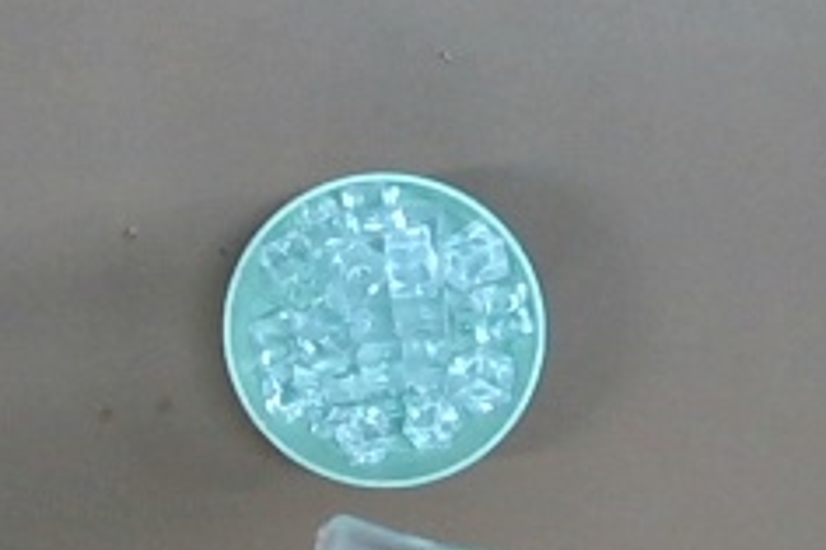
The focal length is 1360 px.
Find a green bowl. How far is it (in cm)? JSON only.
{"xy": [271, 299], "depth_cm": 57.5}
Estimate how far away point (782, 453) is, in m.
0.63
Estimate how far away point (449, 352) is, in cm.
58.4
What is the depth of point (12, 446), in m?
0.63
